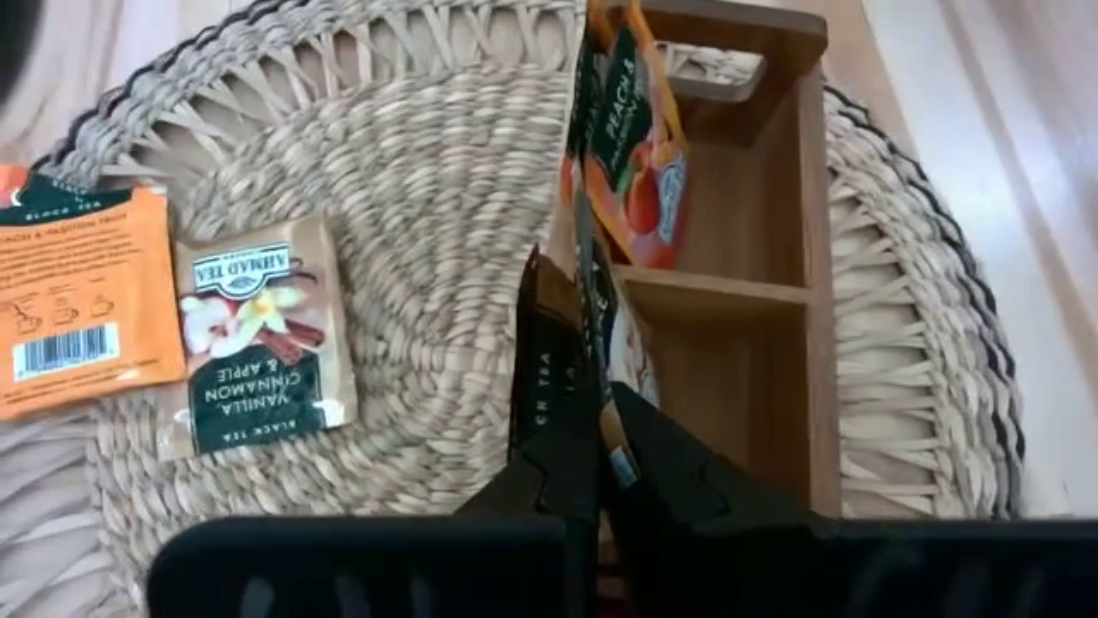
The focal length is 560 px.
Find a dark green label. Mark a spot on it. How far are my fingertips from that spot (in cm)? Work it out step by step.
Where the fingertips would meet: at (603, 411), depth ≈ 11.0 cm
Dark green label: at (253, 393), depth ≈ 18.1 cm
Ahead = object depth - fingertip depth = 18.1 - 11.0 = 7.1 cm
Right of the fingertips ≈ -10.8 cm
Down from the fingertips ≈ 0.7 cm
Distance = √(ahead² + right² + down²) = √(7.1² + (-10.8)² + 0.7²) = 12.9 cm
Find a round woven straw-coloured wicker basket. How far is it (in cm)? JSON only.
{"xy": [371, 112], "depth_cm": 22.2}
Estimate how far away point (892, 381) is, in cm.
19.5
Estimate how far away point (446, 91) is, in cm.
22.7
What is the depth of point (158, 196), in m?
0.20
